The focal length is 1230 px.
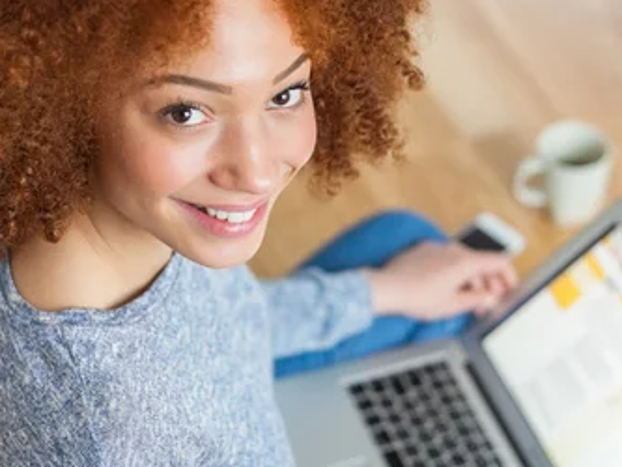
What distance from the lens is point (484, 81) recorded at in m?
1.72

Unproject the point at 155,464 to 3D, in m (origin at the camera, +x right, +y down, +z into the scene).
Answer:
(-0.10, 0.15, 0.79)

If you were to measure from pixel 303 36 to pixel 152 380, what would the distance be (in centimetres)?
24

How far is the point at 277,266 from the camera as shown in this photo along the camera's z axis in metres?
1.53

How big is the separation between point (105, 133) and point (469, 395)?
0.59 metres

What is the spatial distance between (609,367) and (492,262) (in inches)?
7.4

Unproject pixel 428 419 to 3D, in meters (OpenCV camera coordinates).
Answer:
(0.11, 0.18, 1.19)

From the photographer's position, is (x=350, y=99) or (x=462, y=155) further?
(x=462, y=155)

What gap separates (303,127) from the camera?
30.6 inches

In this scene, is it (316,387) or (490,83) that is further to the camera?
(490,83)

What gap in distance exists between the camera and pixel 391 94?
941 mm

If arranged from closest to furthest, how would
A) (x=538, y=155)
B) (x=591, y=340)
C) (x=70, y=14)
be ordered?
(x=70, y=14) < (x=591, y=340) < (x=538, y=155)

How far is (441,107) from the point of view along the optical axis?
169cm

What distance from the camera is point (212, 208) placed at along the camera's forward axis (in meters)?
0.77

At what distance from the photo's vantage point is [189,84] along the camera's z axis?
70cm

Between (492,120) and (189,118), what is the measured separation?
3.27ft

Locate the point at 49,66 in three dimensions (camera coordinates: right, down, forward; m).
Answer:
(-0.15, -0.10, 0.70)

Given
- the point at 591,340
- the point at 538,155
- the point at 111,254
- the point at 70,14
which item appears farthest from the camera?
the point at 538,155

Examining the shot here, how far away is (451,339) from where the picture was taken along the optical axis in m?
1.25

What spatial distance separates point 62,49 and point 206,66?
0.27ft

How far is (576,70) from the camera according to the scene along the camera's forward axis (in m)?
1.73

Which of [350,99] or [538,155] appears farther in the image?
[538,155]

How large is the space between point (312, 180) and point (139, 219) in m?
0.29
